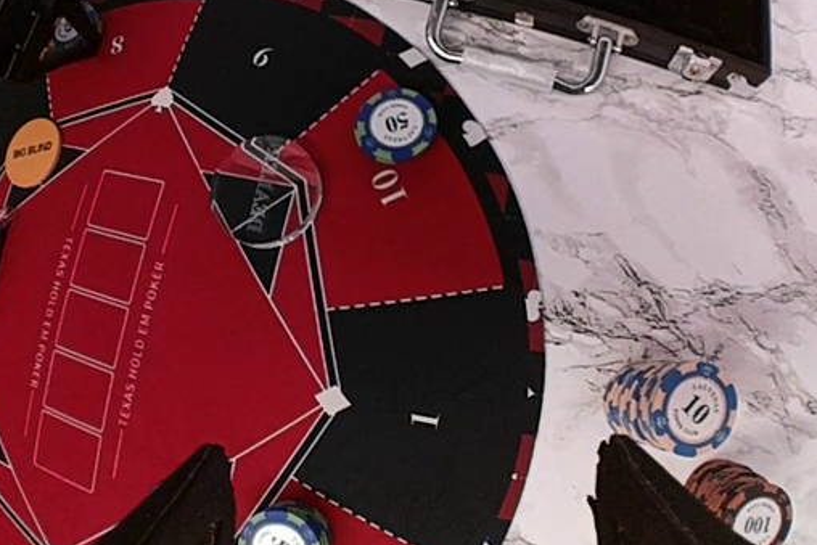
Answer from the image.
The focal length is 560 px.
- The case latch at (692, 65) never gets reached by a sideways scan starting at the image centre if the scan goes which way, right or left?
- Left
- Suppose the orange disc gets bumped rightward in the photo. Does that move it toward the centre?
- Yes
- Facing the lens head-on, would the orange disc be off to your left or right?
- Right
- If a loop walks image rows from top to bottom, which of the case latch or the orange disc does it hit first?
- The case latch
